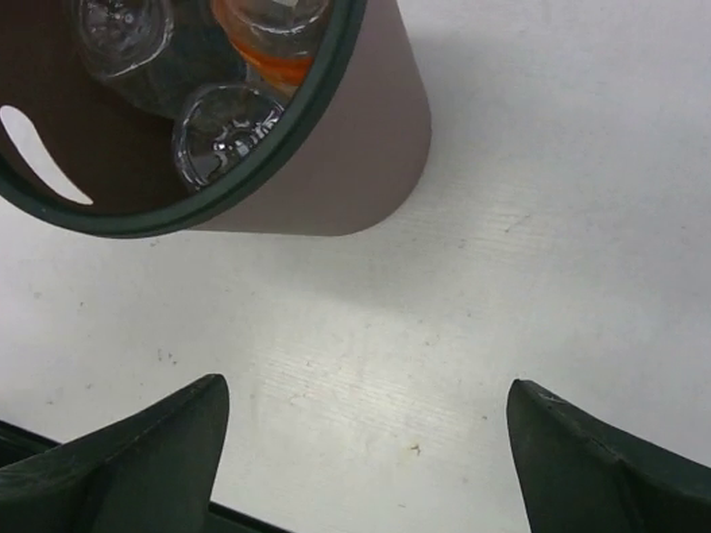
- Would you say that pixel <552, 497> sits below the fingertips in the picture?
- Yes.
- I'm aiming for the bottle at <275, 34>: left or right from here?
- Left.
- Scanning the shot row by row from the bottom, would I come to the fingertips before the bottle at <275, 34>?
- Yes.
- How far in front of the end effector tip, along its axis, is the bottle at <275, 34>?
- 130 millimeters.
